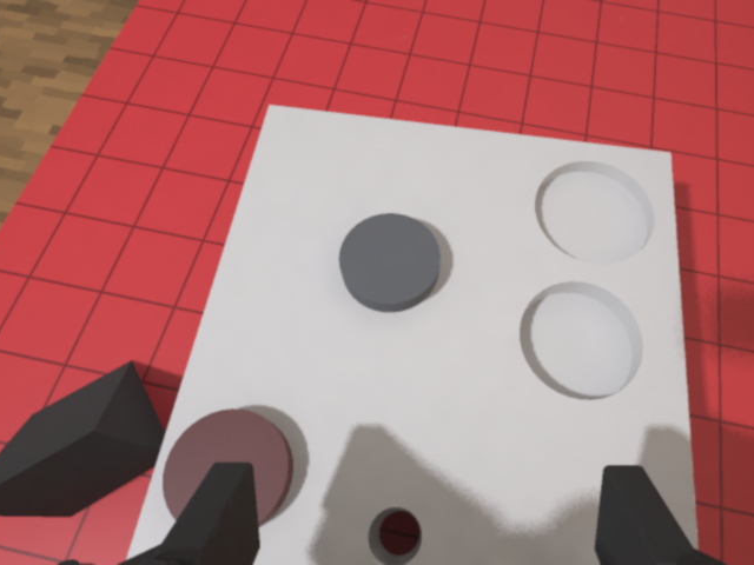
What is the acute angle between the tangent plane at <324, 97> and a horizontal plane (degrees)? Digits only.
0

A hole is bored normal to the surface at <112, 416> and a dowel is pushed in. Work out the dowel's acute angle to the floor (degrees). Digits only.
0

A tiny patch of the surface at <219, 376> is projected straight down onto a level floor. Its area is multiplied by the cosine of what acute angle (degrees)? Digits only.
0

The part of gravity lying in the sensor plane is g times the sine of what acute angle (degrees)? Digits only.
24

